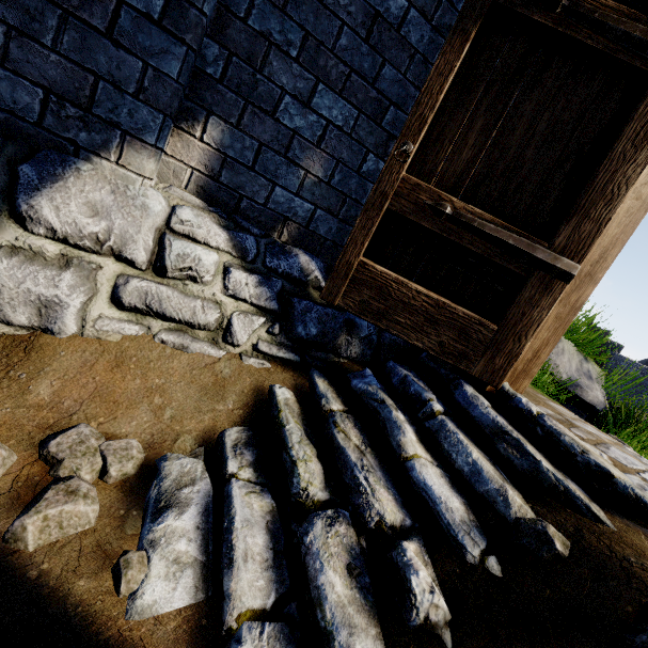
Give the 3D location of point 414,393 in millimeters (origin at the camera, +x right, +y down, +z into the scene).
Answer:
(645, 495, 2428)

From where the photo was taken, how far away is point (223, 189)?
2473 mm

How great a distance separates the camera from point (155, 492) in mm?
1467

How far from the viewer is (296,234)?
2.77m

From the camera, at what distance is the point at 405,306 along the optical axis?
2.24 metres

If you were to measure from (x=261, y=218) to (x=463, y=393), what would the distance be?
78.2 inches

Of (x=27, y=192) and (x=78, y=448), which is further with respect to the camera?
(x=27, y=192)

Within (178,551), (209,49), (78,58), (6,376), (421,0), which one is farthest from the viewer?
(421,0)

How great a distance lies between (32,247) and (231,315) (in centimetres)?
107

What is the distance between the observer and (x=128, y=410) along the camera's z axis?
180 cm

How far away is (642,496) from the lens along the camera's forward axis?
5.68 feet

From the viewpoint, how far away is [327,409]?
2229mm

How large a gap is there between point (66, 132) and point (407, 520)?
2.68 m

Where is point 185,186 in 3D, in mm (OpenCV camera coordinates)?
(-966, -957, 2386)

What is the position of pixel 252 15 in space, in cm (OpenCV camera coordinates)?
(-45, -193, 217)

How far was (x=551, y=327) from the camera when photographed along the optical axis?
2.50m

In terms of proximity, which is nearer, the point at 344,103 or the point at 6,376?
the point at 6,376

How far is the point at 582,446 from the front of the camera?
2.04 metres

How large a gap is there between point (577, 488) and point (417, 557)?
1035 mm

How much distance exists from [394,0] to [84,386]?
3163mm

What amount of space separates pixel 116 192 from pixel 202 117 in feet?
2.59

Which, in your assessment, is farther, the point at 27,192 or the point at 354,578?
the point at 27,192

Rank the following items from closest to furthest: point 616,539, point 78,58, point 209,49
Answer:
point 616,539 → point 78,58 → point 209,49
